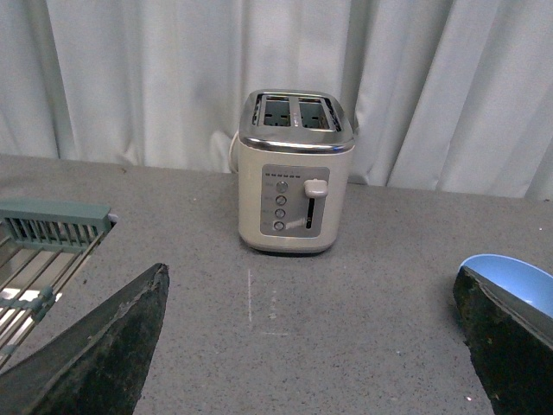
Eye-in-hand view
[INFO] deeper object, pixel (505, 381) vs pixel (222, 366): pixel (222, 366)
[INFO] deeper object, pixel (174, 92) vs pixel (297, 303): pixel (174, 92)
[INFO] deeper object, pixel (346, 105) vs pixel (21, 389): pixel (346, 105)
[INFO] Euclidean pixel (297, 303)–pixel (174, 92) (inches): 18.4
[INFO] pixel (64, 232) z-depth (inches): 23.9
[INFO] 3D distance between pixel (21, 389) and pixel (222, 366) (inches): 13.1
[INFO] Euclidean pixel (346, 105)–pixel (505, 381) (inches): 24.5
